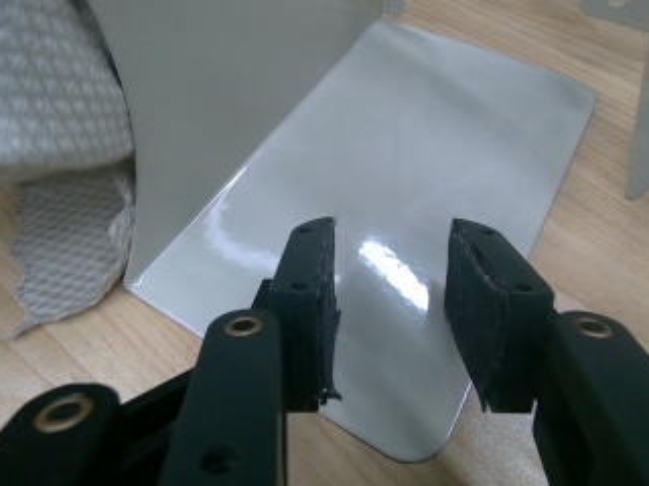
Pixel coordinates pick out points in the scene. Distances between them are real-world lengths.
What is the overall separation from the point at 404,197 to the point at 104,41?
8.1 centimetres

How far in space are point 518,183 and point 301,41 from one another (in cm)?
8.0

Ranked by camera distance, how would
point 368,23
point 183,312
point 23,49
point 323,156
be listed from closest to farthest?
point 23,49 < point 183,312 < point 323,156 < point 368,23

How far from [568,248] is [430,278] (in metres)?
0.040

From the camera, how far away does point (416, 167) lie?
13.3 centimetres

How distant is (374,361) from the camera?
0.339 feet

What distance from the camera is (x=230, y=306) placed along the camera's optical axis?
11.3 cm

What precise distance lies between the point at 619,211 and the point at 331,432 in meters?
0.100

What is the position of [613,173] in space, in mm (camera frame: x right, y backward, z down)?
(88, -127, -21)

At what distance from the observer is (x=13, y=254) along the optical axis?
0.125m

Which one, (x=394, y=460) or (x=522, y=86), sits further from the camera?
(x=522, y=86)

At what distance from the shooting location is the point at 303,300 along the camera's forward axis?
6.1cm

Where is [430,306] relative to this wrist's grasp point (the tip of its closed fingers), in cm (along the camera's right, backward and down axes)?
(1.0, 0.2, 1.0)

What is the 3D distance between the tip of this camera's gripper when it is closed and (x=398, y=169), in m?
0.036

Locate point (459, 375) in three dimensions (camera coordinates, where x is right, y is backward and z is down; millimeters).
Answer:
(32, -100, 31)

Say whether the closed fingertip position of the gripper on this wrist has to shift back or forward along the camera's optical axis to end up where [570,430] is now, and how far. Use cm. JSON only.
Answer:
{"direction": "back", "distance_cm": 5.8}

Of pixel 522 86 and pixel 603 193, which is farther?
pixel 522 86

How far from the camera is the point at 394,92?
149mm

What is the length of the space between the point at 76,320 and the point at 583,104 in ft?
0.543

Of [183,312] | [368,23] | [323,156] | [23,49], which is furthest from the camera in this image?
[368,23]

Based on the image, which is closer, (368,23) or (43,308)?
(43,308)

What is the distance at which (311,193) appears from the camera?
12.9 cm

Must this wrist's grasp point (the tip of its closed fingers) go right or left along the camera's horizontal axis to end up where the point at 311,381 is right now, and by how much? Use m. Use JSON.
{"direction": "left", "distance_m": 0.019}

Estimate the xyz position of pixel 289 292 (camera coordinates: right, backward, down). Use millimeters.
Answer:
(-5, -61, 7)

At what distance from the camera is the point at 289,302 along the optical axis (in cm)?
6.1

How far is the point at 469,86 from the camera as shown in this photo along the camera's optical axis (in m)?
0.149
